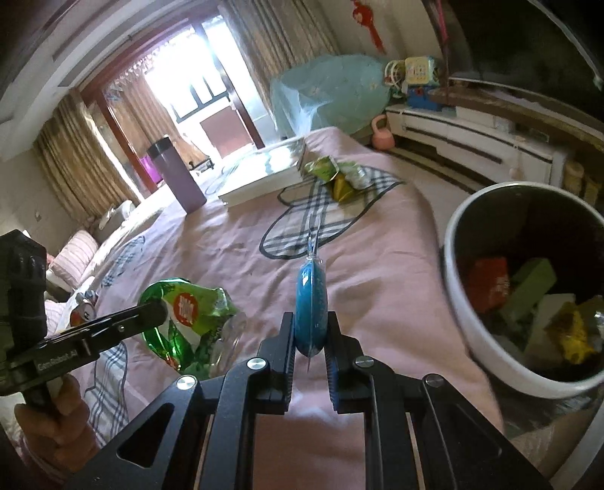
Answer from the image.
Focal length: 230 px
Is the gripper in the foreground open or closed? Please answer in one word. Closed
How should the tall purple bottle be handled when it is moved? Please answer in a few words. Grasp its sides and keep it upright.
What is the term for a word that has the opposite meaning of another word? A word that has the opposite meaning of another word is called an antonym.
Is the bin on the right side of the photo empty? No, it contains several items.
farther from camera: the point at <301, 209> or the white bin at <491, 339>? the point at <301, 209>
